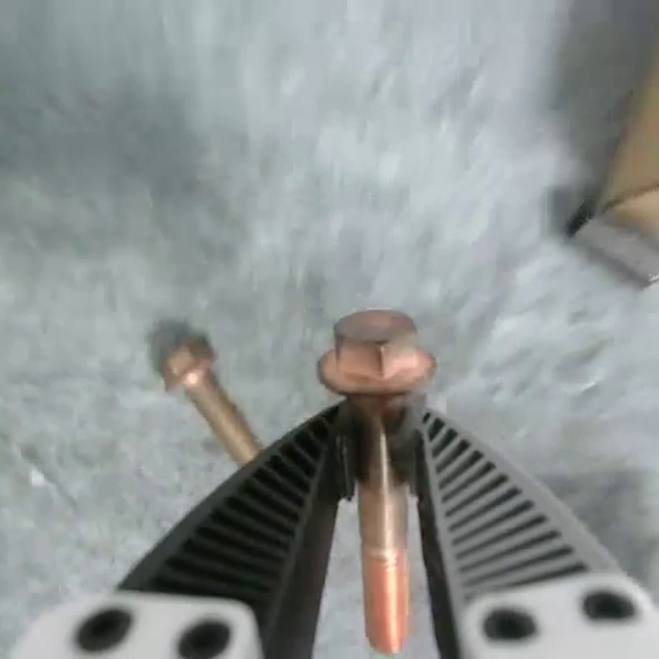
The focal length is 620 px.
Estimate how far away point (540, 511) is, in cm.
9.0
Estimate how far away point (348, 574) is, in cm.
22.1
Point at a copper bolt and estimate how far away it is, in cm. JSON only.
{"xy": [188, 363], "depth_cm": 19.8}
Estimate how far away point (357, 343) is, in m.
0.116
